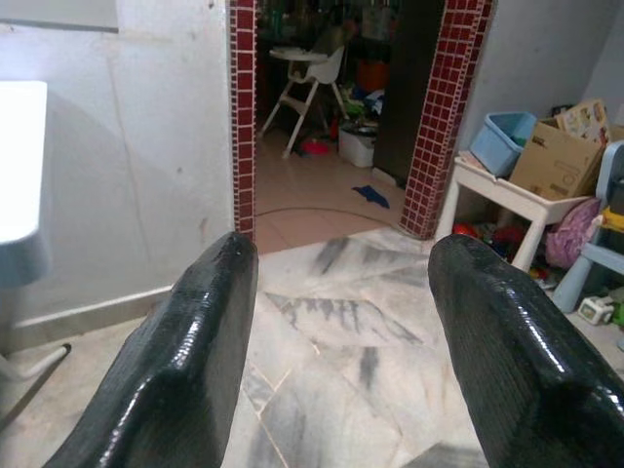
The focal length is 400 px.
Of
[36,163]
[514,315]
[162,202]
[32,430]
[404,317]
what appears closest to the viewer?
[514,315]

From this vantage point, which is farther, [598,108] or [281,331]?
[598,108]

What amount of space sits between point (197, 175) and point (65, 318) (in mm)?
568

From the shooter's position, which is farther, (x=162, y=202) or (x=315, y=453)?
(x=162, y=202)

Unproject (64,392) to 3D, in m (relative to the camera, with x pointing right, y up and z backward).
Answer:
(-0.638, -0.417, -1.011)

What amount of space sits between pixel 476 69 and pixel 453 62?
0.095 m

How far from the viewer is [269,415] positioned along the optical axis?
3.292ft

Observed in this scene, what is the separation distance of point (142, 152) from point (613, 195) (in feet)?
4.763

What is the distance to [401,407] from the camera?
41.61 inches

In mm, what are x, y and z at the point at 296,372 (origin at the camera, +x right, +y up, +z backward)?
(-45, -408, -1128)

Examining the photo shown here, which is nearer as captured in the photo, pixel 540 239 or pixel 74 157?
pixel 74 157

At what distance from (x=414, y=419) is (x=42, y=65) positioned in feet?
4.078

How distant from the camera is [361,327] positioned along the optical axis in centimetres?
131.3

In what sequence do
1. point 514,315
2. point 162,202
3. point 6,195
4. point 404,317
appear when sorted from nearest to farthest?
point 514,315, point 6,195, point 162,202, point 404,317

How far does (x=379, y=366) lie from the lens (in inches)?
46.21

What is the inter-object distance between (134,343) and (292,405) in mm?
1069

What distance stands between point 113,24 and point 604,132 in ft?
5.427

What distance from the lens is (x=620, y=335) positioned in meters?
1.381

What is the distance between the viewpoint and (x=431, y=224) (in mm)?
1847

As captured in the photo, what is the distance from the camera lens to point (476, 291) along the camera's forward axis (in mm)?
75

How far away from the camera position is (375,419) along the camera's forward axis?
3.337 ft

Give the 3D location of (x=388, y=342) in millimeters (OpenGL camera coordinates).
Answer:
(243, -359, -1261)

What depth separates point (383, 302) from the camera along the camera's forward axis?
1.435 metres
